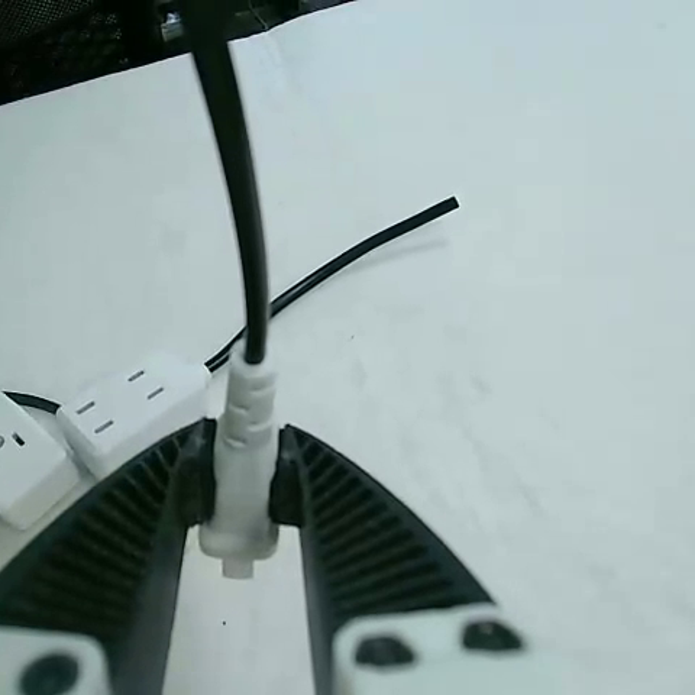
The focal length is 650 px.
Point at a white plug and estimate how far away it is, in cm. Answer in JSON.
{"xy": [236, 507], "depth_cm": 13.1}
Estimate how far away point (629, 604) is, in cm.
20.0
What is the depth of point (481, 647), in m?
0.074
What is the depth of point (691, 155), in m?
0.310
